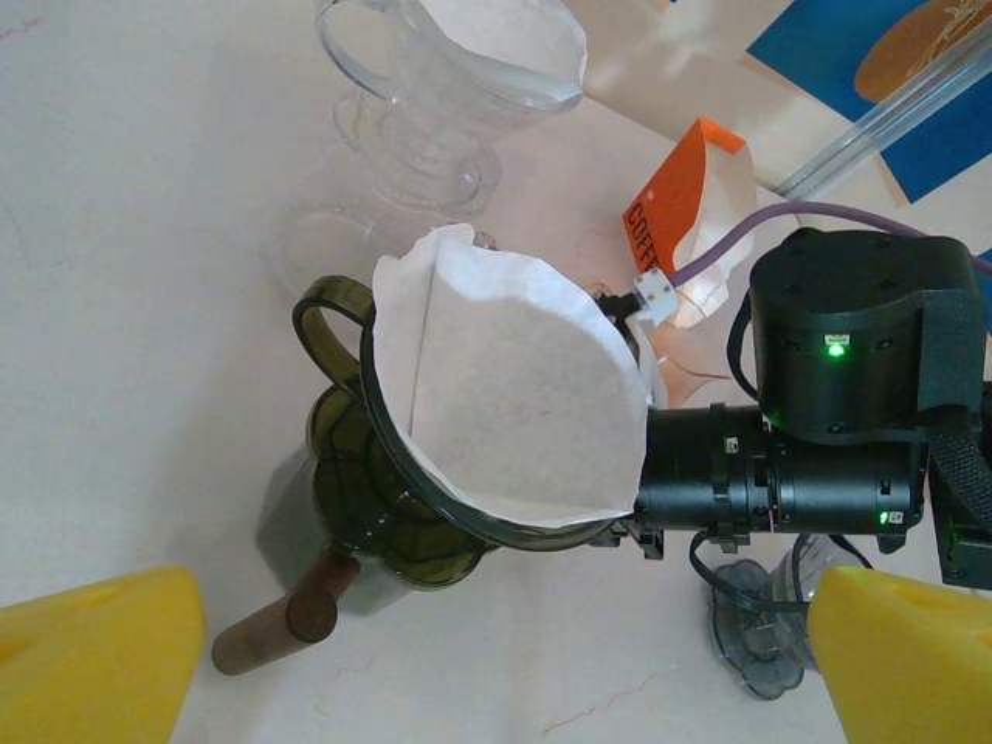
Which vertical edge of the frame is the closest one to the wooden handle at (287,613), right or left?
left
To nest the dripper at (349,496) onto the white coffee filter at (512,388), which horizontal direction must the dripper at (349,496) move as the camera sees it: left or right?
right
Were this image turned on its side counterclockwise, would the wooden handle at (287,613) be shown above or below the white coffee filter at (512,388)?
below
